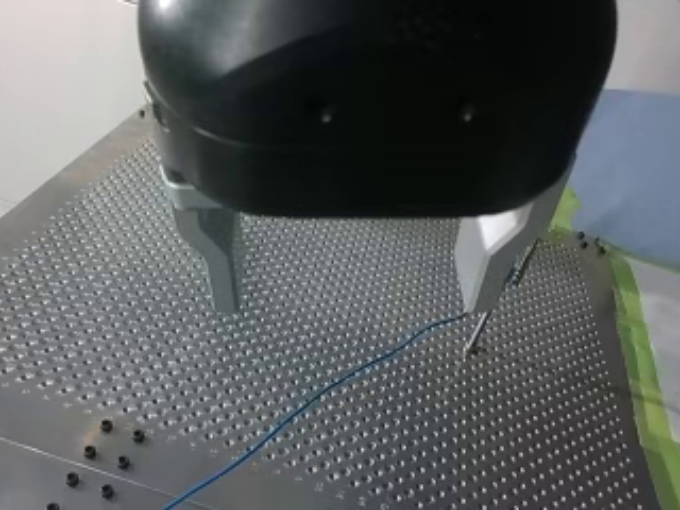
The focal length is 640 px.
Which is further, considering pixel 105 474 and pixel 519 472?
pixel 519 472

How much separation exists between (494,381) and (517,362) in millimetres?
57

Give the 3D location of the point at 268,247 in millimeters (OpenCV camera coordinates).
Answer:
(-95, -10, 859)

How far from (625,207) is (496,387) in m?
0.720

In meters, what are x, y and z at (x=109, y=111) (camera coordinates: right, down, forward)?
(-0.611, -0.380, 1.696)

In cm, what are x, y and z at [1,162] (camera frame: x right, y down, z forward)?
(-98.8, -27.0, 184.6)

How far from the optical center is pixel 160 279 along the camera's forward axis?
75.0 centimetres

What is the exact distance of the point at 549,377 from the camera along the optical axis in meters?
0.781

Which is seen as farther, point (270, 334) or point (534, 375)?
point (534, 375)

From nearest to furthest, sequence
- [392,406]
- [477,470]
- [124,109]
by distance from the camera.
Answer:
[477,470] < [392,406] < [124,109]

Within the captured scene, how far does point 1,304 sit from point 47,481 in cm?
22.7

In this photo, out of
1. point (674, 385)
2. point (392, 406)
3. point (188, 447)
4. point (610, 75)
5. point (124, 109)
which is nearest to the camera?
point (188, 447)

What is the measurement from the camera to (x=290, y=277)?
81.7 centimetres

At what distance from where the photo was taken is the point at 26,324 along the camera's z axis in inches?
25.18

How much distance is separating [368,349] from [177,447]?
258 millimetres

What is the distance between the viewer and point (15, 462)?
0.512m

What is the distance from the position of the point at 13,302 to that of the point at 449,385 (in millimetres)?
478

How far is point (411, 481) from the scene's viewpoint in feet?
1.973

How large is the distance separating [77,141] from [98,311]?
124.1 centimetres

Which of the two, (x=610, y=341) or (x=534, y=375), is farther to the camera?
(x=610, y=341)

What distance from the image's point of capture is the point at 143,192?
89.5 centimetres

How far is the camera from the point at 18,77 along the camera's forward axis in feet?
5.528

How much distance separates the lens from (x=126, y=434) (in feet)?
1.843
